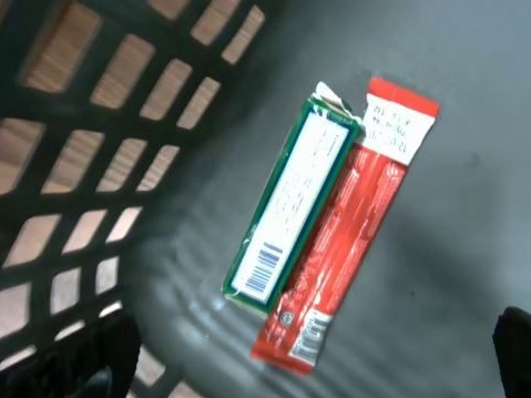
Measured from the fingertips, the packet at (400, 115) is four inches away.
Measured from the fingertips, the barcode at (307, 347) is four inches away.
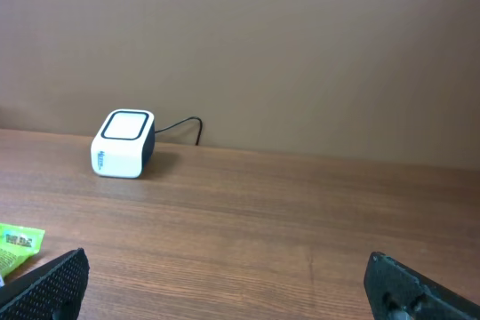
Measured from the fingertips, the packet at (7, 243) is thirteen inches away.
